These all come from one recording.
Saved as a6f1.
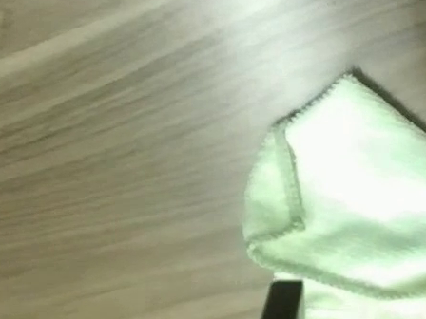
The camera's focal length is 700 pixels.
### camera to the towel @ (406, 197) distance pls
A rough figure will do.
I'd estimate 11 inches.

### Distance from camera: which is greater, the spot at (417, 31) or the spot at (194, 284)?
The spot at (194, 284), it's more distant.

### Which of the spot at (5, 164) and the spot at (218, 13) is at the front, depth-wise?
Closer: the spot at (218, 13)

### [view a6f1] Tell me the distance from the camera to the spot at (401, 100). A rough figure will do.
The spot at (401, 100) sits about 11 inches away.

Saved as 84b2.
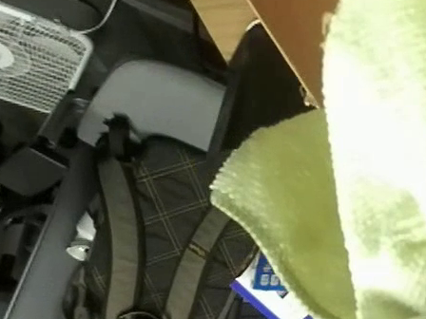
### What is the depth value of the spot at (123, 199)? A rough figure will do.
About 59 inches from the camera.

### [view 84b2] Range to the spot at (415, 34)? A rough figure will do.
Maybe 6 inches.

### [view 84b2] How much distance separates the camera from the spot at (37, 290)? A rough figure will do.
Around 61 inches.

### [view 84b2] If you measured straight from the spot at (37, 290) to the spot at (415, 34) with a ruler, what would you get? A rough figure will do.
Estimated: 59 inches.

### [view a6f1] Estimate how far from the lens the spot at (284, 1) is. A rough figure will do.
Estimated at 11 inches.

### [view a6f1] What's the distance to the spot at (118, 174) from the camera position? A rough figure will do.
13 inches or so.

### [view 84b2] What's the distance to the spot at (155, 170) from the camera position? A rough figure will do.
Maybe 59 inches.

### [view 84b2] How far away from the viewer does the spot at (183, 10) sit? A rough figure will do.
About 73 inches from the camera.

